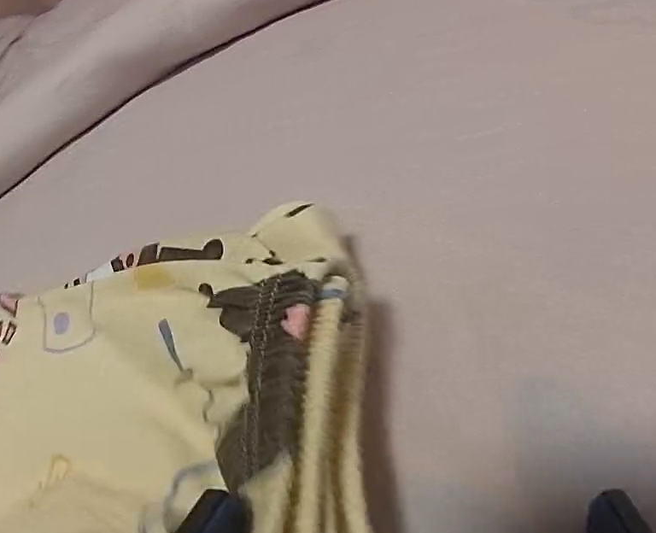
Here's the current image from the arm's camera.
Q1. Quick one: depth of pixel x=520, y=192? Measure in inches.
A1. about 7.0 inches

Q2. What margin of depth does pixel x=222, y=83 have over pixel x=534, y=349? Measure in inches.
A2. about 10.2 inches

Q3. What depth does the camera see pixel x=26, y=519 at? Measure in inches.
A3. about 6.4 inches

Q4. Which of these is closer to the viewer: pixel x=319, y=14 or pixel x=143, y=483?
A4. pixel x=143, y=483

